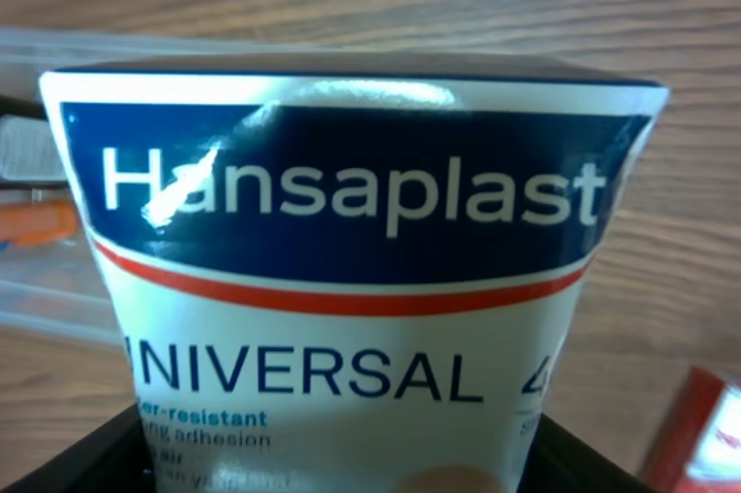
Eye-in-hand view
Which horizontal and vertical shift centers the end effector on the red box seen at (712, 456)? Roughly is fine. Move 198 mm to the right and 122 mm down to align with the red box.
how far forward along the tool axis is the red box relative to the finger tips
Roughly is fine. Roughly 95 mm.
